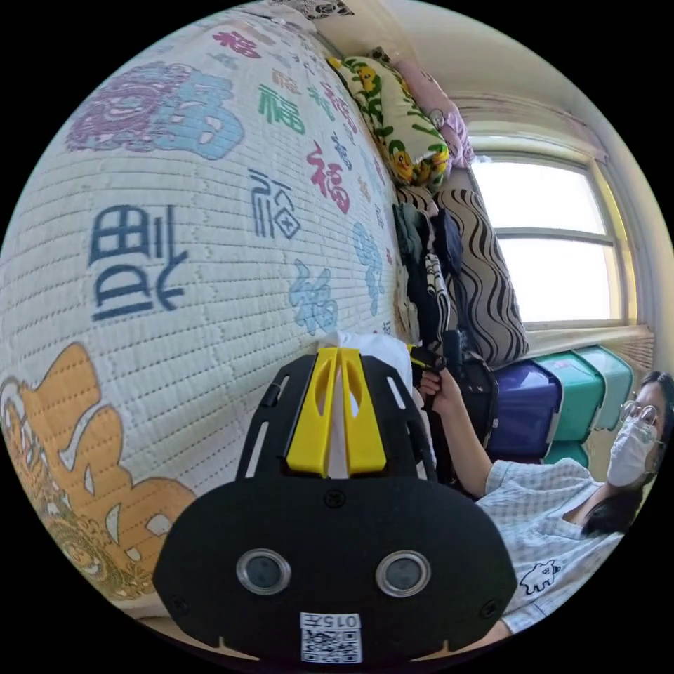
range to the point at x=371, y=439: 68 mm.
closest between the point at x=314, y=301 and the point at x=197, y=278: The point at x=197, y=278.
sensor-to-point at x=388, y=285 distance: 538 mm.
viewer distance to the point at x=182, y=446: 103 mm.
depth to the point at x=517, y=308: 939 mm.
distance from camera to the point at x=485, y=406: 747 mm.
